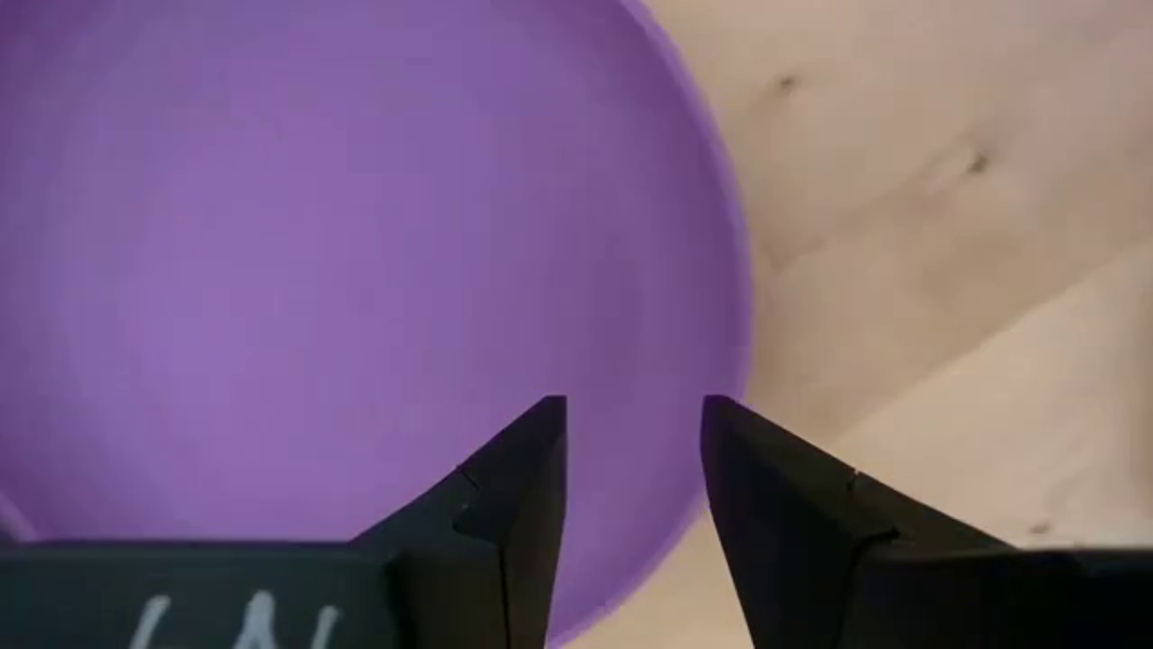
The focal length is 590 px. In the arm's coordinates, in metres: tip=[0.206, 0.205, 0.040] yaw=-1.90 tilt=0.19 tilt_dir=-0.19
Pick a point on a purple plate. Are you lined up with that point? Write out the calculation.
Purple plate: pixel (370, 217)
Where the gripper would land: (625, 378)
Offset right in the image ~ -0.065 m
Offset up in the image ~ 0.041 m
Image right, in the arm's axes = (cos(yaw), sin(yaw)) = (cos(-1.90), sin(-1.90)) = (-0.323, -0.946)
Image up, in the arm's axes = (-sin(yaw), cos(yaw)) = (0.946, -0.323)
Move = offset right * image right + offset up * image up = -0.065 * (-0.323, -0.946) + 0.041 * (0.946, -0.323) = (0.060, 0.048) m
Goal = tip + move = (0.206, 0.205) + (0.060, 0.048) = (0.266, 0.253) m
Distance to move = sqrt(0.060**2 + 0.048**2) = 0.077 m
Lined up (within 0.02 m)? 0.077 >= 0.02, so no
